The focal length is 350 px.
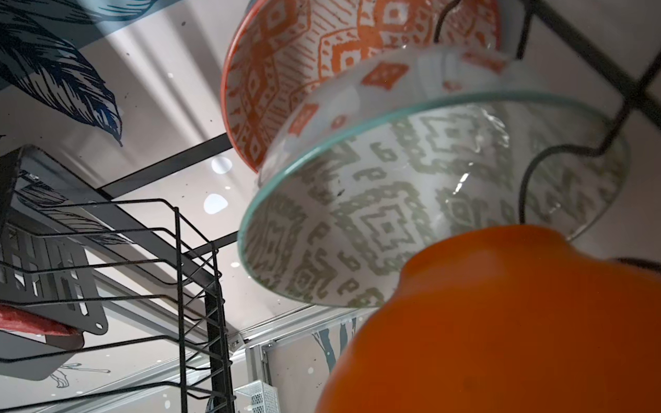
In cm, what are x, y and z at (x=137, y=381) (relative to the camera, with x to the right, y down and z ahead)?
(-40.3, 34.3, 69.7)

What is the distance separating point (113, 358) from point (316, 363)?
0.39 meters

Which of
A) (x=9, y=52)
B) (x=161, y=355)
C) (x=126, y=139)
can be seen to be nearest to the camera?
(x=9, y=52)

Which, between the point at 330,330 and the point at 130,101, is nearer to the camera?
the point at 130,101

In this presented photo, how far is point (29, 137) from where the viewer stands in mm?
314

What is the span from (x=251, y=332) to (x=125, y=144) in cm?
46.1

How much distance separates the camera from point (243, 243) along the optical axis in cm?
12.0

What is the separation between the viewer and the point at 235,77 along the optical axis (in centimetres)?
14.4

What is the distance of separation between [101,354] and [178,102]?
532mm

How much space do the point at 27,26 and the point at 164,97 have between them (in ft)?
0.33

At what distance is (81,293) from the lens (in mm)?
303

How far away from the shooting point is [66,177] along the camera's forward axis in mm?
201

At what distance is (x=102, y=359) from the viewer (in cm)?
63.0

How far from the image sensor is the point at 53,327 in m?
0.25

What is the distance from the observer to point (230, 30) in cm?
29.4

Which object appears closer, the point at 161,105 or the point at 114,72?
the point at 114,72

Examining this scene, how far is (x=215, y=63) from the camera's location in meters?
0.31

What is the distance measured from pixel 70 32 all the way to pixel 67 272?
0.608ft

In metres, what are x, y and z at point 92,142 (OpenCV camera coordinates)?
(-0.228, -0.057, 0.333)

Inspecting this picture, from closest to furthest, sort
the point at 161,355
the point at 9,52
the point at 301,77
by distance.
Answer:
the point at 301,77, the point at 9,52, the point at 161,355

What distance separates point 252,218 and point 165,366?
0.73 metres

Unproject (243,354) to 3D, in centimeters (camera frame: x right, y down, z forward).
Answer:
(-17.6, 28.1, 68.6)

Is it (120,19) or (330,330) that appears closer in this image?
(120,19)
